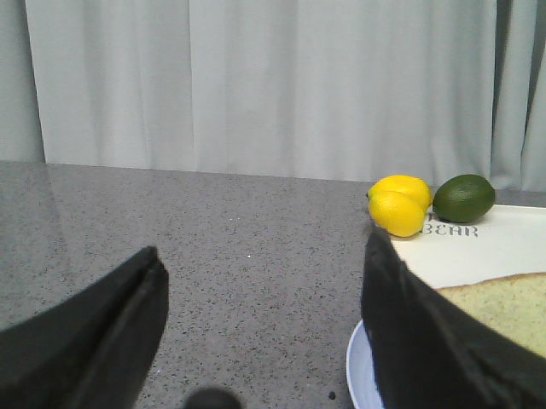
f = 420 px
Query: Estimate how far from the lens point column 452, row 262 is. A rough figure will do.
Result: Point column 452, row 262 sits 20 inches from the camera.
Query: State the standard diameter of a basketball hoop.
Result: A standard basketball hoop is 18 inches, or about 46 centimetres, across.
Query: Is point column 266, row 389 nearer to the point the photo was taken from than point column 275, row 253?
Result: Yes.
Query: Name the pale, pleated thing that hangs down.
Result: a white curtain
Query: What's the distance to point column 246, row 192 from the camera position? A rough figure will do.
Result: Point column 246, row 192 sits 27 inches from the camera.
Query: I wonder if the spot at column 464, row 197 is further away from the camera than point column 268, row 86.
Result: No.
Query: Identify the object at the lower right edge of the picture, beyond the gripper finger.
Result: It looks like a piece of bread on a plate with a blue rim.
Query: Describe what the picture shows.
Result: A gripper's two dark, blurry fingers reach over a speckled grey surface, with yellow and dark green rounded objects, a white surface and a bread-like item on a plate to the right, and a white curtain behind.
